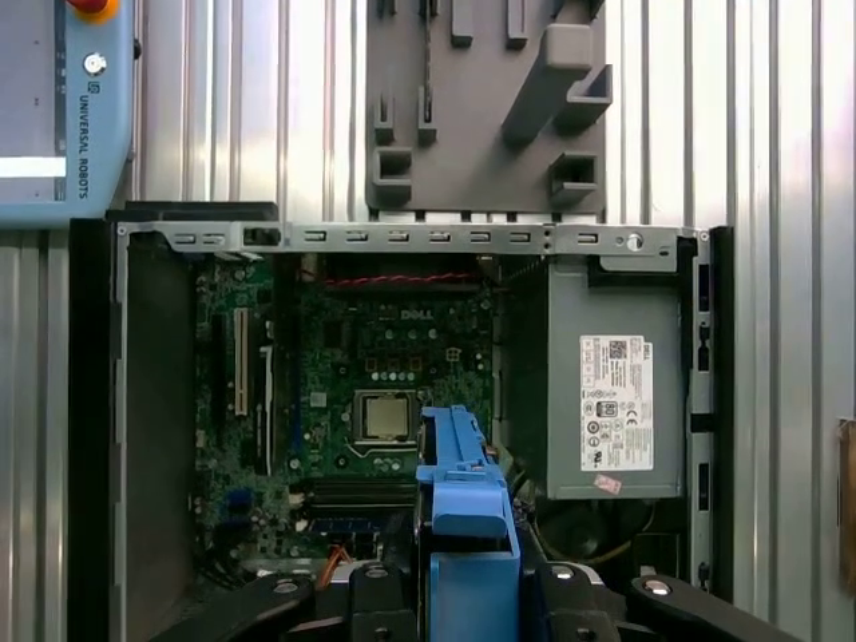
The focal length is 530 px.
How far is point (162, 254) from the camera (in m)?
0.345
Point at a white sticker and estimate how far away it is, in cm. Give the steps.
Position in the image: (617, 364)
Edges: (617, 336), (617, 470)
Size in pixels = 470 - 336 = 134 px
Physical size ≈ 7.7 cm
Distance from the camera = focal length · physical size / size in pixels = 530 · 7.7 / 134 = 30.5 cm
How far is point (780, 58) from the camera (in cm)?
47.1
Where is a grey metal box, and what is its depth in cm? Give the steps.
Position in the image: (563, 310)
Edges: (593, 288), (593, 498)
Size in pixels = 498 - 288 = 210 px
Physical size ≈ 12.0 cm
Distance from the camera = focal length · physical size / size in pixels = 530 · 12.0 / 210 = 30.3 cm
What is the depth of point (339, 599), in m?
0.109
